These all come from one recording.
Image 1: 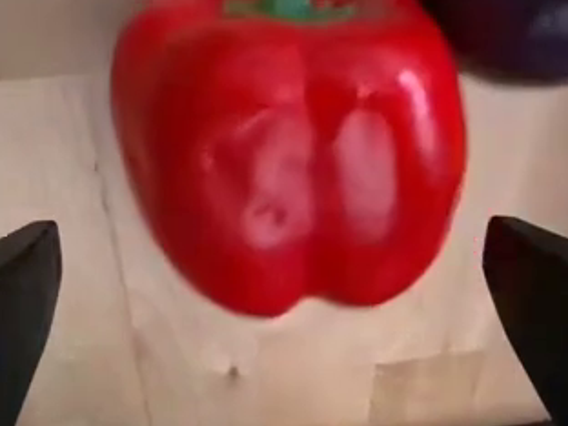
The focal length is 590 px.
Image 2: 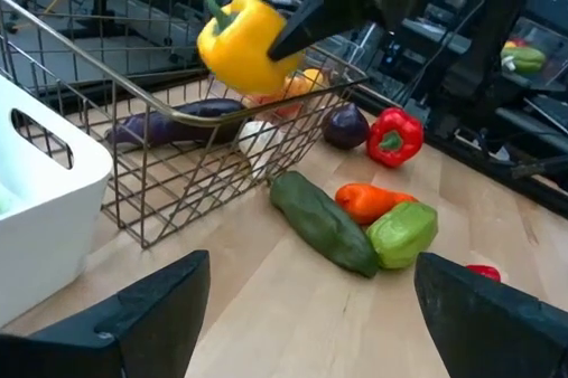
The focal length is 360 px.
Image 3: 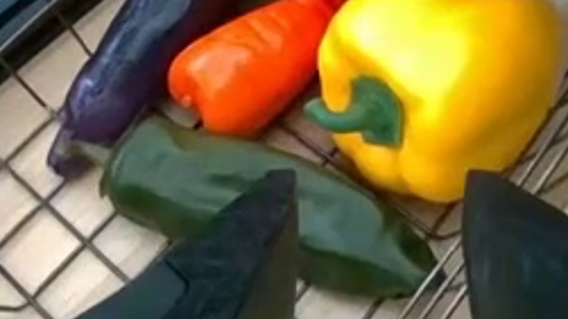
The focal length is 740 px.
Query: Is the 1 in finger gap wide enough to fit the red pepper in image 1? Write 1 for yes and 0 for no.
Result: 0
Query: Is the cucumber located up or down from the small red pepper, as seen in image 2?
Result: down
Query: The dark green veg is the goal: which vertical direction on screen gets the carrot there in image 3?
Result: down
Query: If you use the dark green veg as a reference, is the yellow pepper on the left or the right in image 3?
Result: right
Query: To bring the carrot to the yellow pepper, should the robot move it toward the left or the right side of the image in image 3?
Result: right
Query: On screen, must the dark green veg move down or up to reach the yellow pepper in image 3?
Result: up
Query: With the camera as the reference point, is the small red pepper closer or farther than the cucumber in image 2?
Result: farther
